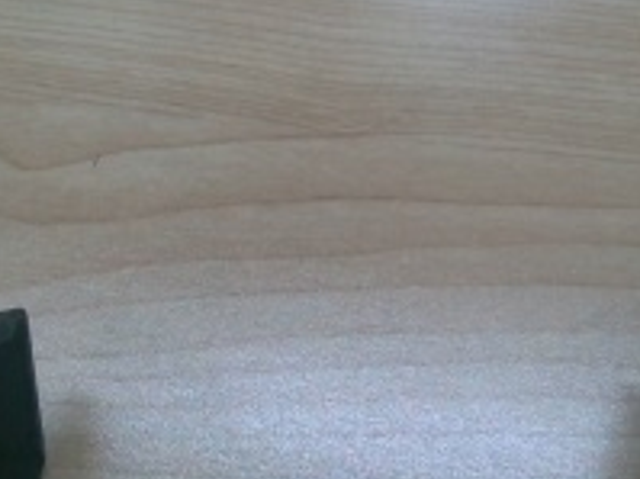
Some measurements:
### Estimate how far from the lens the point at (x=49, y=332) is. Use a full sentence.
The point at (x=49, y=332) lies at roughly 10.6 cm from the camera.

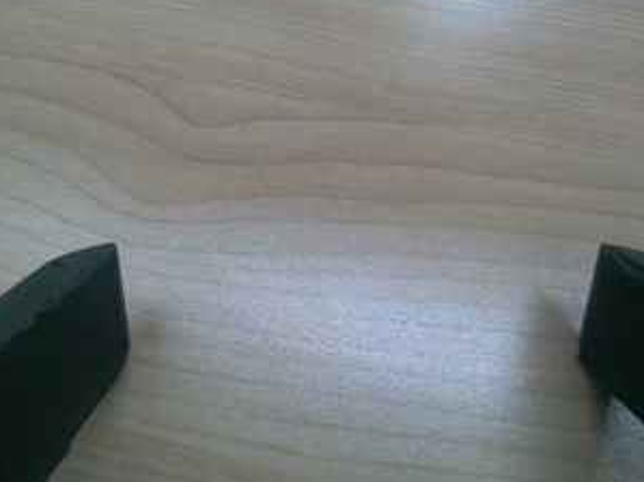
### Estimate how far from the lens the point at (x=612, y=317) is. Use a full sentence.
The point at (x=612, y=317) lies at roughly 7.9 cm from the camera.

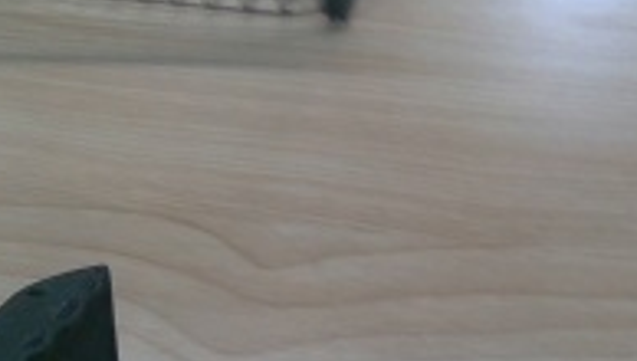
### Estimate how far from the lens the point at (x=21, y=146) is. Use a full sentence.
The point at (x=21, y=146) lies at roughly 22.0 cm from the camera.

